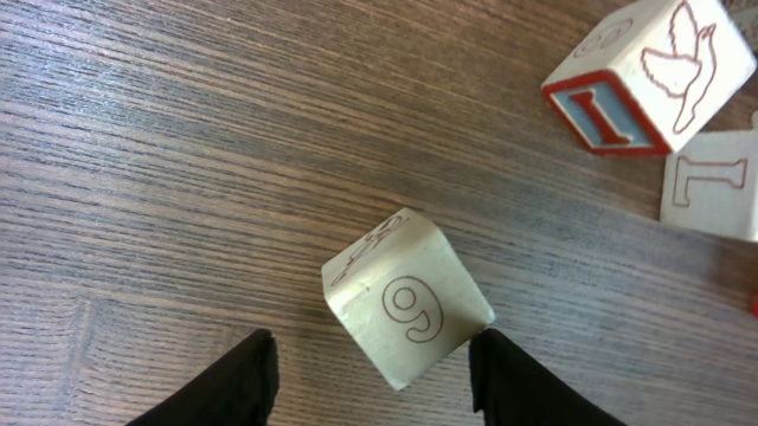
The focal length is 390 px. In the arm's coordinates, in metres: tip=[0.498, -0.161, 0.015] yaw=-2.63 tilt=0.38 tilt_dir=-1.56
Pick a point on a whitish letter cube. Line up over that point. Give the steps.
Whitish letter cube: pixel (409, 305)
Spot straight below the gripper: (376, 349)
Gap right in the picture ≈ 0.006 m
Gap up in the picture ≈ 0.014 m
Picture right, in the arm's axes = (cos(yaw), sin(yaw)) = (cos(-2.63), sin(-2.63)) = (-0.872, -0.490)
Picture up, in the arm's axes = (-sin(yaw), cos(yaw)) = (0.490, -0.872)
Move = gap right · picture right + gap up · picture up = 0.006 · (-0.872, -0.490) + 0.014 · (0.490, -0.872) = (0.002, -0.015) m
New position = tip + move = (0.498, -0.161) + (0.002, -0.015) = (0.500, -0.176) m
Length of the move = √(0.002² + (-0.015)²) = 0.015 m
Already lined up (within 0.02 m)? 0.015 < 0.02, so yes
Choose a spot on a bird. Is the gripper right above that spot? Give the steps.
Bird: pixel (680, 71)
Spot straight below the gripper: (376, 349)
Gap right in the picture ≈ 0.071 m
Gap up in the picture ≈ 0.068 m
Picture right, in the arm's axes = (cos(yaw), sin(yaw)) = (cos(-2.63), sin(-2.63)) = (-0.872, -0.490)
Picture up, in the arm's axes = (-sin(yaw), cos(yaw)) = (0.490, -0.872)
Move = gap right · picture right + gap up · picture up = 0.071 · (-0.872, -0.490) + 0.068 · (0.490, -0.872) = (-0.029, -0.094) m
New position = tip + move = (0.498, -0.161) + (-0.029, -0.094) = (0.469, -0.255) m
Length of the move = √((-0.029)² + (-0.094)²) = 0.098 m
Lined up (within 0.02 m)? 0.098 ≥ 0.02, so no
